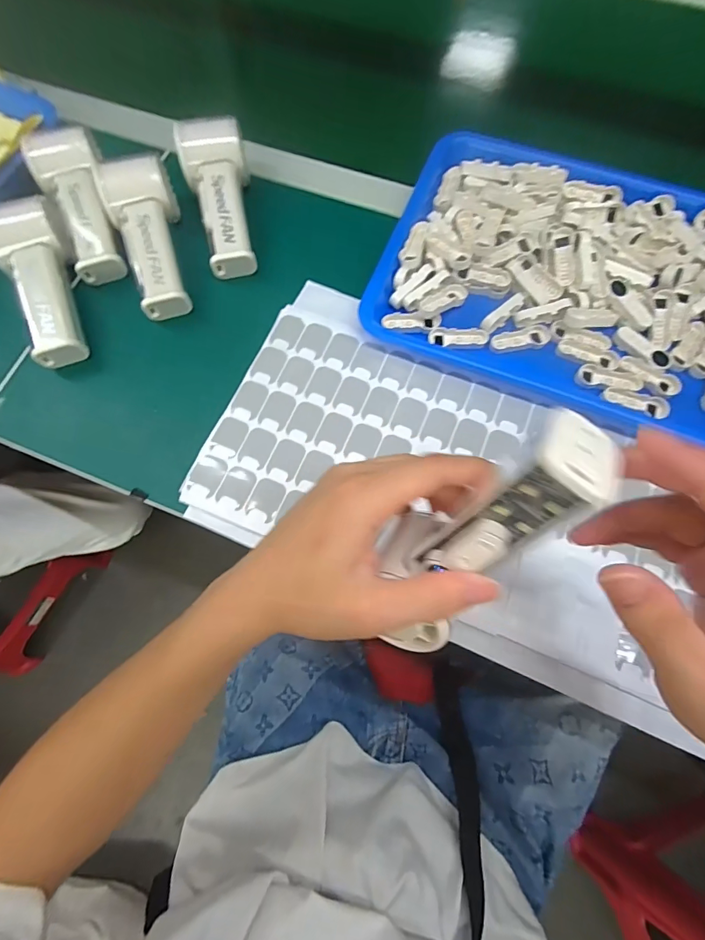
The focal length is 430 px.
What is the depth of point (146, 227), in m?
0.370
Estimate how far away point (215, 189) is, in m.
0.376
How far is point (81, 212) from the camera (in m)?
0.381
